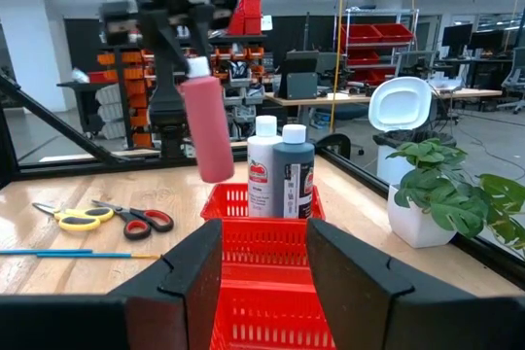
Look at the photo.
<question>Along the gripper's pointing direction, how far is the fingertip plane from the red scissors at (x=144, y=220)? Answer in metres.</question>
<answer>0.336</answer>
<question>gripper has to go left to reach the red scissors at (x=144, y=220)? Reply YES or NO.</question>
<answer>YES</answer>
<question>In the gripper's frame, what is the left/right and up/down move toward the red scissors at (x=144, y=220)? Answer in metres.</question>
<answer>0.150 to the left, 0.179 down</answer>
